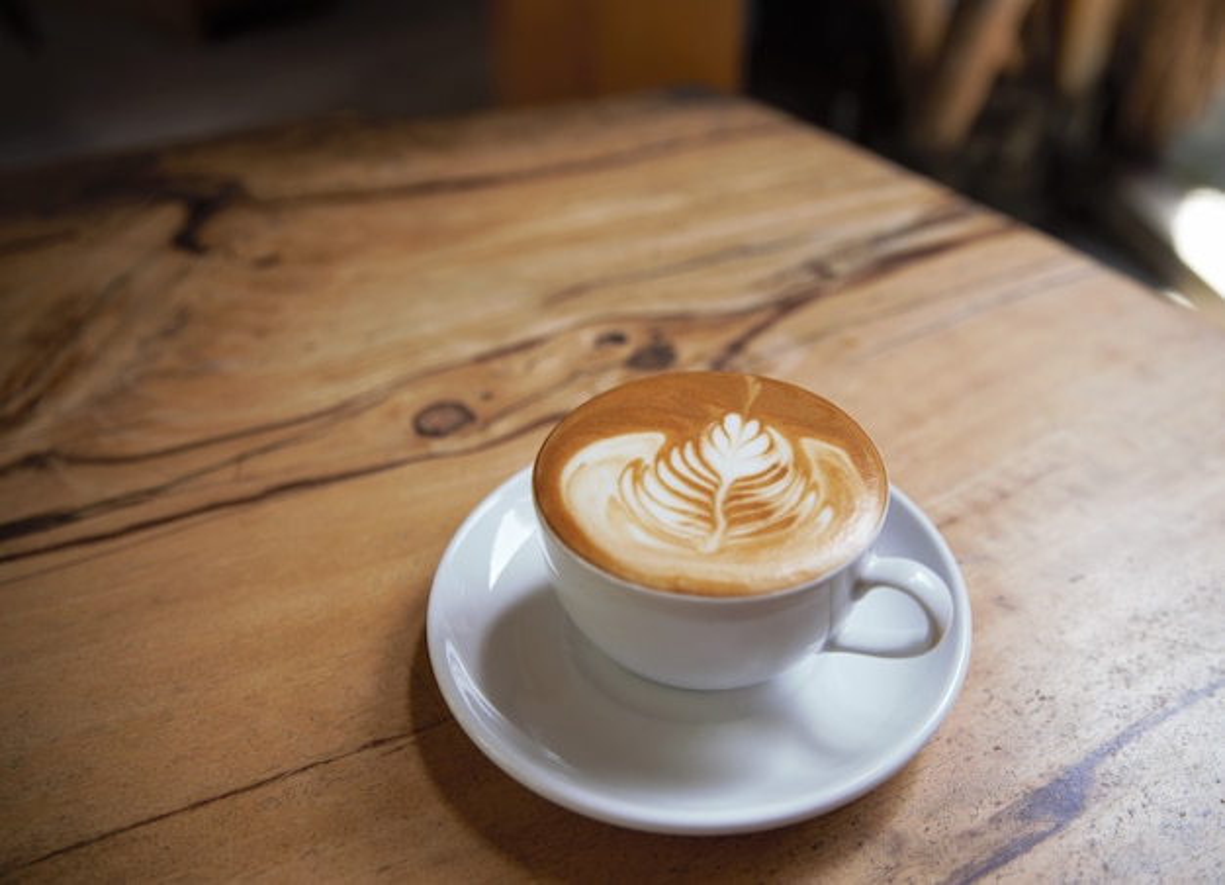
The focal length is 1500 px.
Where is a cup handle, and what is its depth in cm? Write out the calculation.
Location: (908, 586)
Edges: (824, 651), (938, 576)
Size in pixels = √((938 − 824)² + (651 − 576)²) = 136 px
Physical size ≈ 3.7 cm
Depth = focal length × physical size / size in pixels = 1500 × 3.7 / 136 = 40.8 cm
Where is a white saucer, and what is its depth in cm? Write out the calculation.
Location: (666, 727)
Edges: (431, 660), (936, 727)
Size in pixels = √((936 − 431)² + (727 − 660)²) = 509 px
Physical size ≈ 14.1 cm
Depth = focal length × physical size / size in pixels = 1500 × 14.1 / 509 = 41.6 cm
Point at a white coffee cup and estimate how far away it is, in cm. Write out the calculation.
Location: (717, 611)
Edges: (533, 486), (944, 631)
Size in pixels = √((944 − 533)² + (631 − 486)²) = 436 px
Physical size ≈ 11.7 cm
Depth = focal length × physical size / size in pixels = 1500 × 11.7 / 436 = 40.3 cm
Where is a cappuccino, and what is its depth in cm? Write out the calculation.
Location: (713, 486)
Edges: (533, 478), (885, 490)
Size in pixels = √((885 − 533)² + (490 − 478)²) = 352 px
Physical size ≈ 9.8 cm
Depth = focal length × physical size / size in pixels = 1500 × 9.8 / 352 = 41.8 cm
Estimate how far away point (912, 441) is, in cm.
54.0
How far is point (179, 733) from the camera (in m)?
0.43
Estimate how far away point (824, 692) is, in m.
0.42
